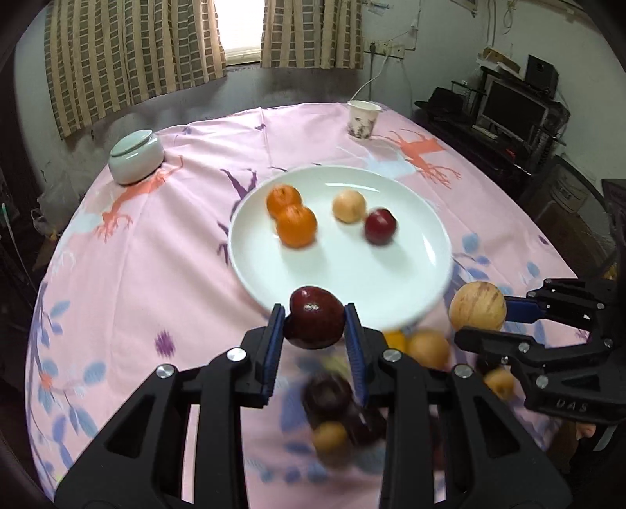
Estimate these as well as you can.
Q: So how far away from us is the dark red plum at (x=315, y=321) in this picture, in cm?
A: 10.7
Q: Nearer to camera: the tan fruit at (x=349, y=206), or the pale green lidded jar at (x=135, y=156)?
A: tan fruit
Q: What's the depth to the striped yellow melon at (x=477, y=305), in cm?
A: 12.0
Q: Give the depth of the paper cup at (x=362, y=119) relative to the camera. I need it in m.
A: 0.443
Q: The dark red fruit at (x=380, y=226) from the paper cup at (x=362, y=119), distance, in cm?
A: 30.3
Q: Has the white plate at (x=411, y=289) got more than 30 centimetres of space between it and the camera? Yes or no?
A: no
